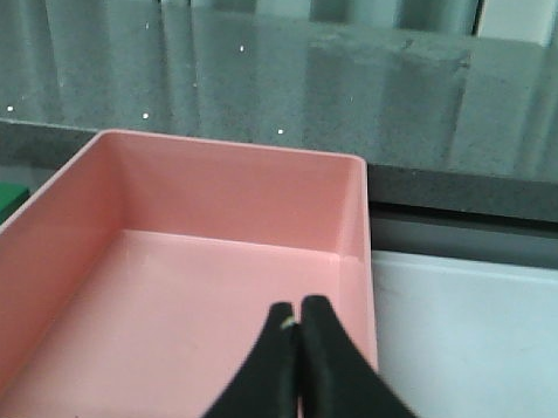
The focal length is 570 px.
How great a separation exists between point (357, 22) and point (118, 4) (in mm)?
451

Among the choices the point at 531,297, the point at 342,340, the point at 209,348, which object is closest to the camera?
the point at 342,340

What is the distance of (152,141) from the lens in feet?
1.716

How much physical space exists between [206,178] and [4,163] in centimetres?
20.2

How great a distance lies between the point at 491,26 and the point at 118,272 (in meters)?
0.862

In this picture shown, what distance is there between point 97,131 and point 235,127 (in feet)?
0.431

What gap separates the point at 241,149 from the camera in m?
0.517

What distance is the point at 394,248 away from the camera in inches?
22.87

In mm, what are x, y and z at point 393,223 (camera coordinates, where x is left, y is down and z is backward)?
(-113, 14, -567)

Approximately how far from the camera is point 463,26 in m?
1.060

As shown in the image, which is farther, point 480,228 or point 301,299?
point 480,228

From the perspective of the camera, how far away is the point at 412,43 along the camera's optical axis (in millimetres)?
983

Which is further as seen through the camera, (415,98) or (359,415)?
(415,98)

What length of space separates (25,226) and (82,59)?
40.6 cm

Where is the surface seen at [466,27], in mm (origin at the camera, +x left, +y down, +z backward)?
(-351, -340, -1063)

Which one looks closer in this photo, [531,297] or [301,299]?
[301,299]

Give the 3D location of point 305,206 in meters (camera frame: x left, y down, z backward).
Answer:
(-0.025, -0.002, -0.537)

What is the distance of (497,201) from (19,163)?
45.6 cm

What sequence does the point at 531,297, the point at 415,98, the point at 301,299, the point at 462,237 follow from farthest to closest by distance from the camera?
the point at 415,98, the point at 462,237, the point at 531,297, the point at 301,299

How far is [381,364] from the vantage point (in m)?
0.440

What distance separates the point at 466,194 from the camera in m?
0.531

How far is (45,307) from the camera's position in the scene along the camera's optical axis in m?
0.432

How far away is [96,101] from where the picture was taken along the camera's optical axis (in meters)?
0.610
